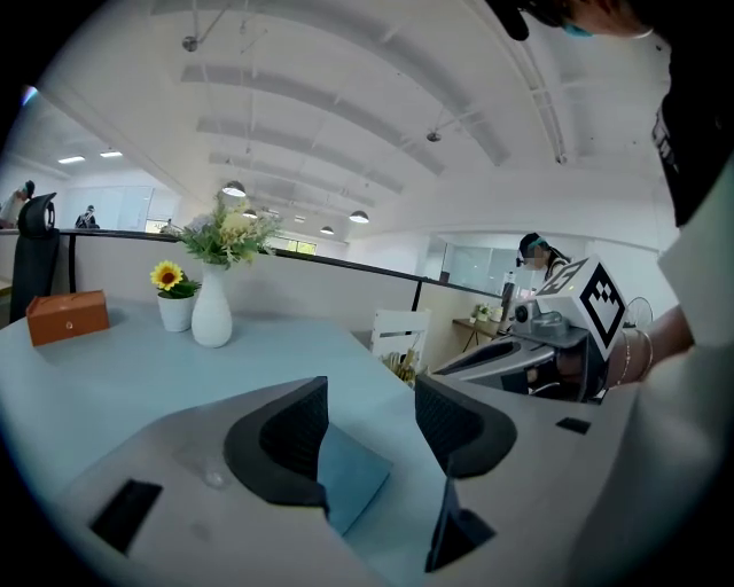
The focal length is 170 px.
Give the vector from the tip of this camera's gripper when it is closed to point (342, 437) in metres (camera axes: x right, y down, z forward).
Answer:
(-0.048, 0.152, 0.091)

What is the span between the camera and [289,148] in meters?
2.900

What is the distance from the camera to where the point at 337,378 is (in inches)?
14.11

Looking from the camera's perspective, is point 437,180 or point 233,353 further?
point 437,180

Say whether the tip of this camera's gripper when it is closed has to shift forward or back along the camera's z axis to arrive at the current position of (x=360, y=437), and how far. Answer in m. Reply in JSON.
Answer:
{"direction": "forward", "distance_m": 0.110}

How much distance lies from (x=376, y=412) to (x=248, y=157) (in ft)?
17.025

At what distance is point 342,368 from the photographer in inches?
15.87

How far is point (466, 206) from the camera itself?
3.196 meters

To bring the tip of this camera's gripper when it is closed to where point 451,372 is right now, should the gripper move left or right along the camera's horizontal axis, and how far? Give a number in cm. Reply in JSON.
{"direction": "right", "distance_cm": 6.2}

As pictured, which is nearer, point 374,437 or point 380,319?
point 374,437

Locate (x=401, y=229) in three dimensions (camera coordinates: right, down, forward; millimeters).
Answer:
(873, -1757, 4640)

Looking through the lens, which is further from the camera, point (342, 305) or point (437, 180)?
point (437, 180)

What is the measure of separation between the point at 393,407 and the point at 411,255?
179.03 inches

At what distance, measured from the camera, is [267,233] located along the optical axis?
0.346 m

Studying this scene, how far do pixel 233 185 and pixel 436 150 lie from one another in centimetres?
413.0

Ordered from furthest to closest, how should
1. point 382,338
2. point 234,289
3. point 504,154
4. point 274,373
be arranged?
point 504,154 > point 382,338 > point 234,289 > point 274,373

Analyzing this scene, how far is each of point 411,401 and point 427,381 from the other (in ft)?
1.000

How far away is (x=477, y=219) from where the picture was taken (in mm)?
3016

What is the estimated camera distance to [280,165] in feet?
11.397

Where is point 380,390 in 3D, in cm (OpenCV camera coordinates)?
(2.1, 21.3, 34.7)

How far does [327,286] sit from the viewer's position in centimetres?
74.2

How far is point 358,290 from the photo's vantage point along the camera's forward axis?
82.9 cm

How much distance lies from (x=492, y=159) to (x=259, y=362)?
4148 mm

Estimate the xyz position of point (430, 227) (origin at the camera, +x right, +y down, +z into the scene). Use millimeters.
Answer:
(1459, -1588, 3952)

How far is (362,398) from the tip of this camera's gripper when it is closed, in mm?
257

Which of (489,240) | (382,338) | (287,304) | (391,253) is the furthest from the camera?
(391,253)

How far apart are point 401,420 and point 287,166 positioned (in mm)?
5187
